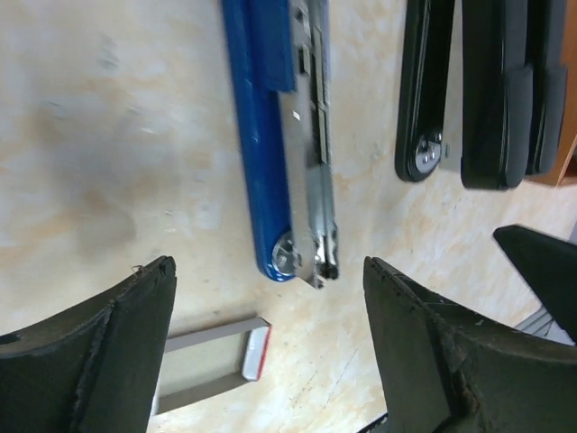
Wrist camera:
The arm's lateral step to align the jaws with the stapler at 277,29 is 0.1 inches right.
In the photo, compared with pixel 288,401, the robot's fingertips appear higher.
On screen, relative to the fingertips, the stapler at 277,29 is higher.
